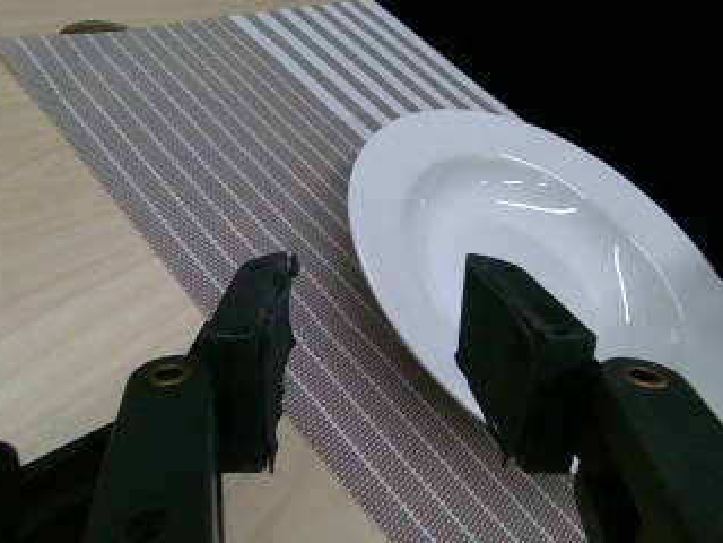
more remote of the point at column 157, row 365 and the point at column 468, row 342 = The point at column 468, row 342
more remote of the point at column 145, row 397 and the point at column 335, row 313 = The point at column 335, row 313
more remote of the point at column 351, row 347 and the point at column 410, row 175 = The point at column 410, row 175
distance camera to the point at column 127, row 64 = 277 mm
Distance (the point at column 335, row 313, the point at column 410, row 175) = 83 mm
